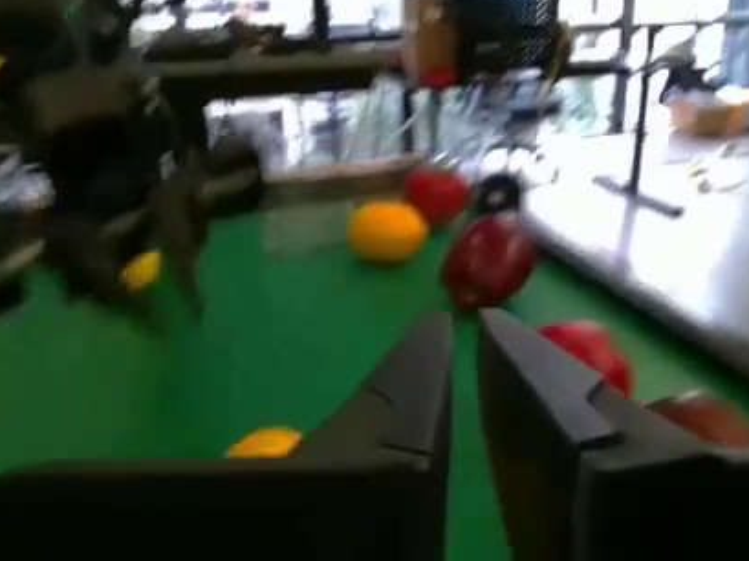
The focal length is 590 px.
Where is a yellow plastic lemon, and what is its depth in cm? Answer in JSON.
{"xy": [387, 224], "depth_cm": 55.4}
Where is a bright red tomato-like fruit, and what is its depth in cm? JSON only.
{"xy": [434, 186], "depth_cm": 63.0}
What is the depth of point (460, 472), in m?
0.323
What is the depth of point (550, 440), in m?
0.065
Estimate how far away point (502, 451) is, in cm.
8.5
